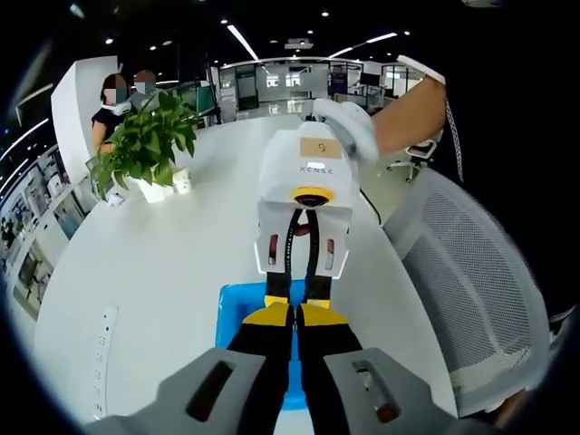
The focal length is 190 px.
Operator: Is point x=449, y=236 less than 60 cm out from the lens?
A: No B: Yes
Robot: B
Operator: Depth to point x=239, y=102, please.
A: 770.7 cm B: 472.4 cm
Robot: B
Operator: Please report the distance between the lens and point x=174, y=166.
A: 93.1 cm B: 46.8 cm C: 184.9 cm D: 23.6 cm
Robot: B
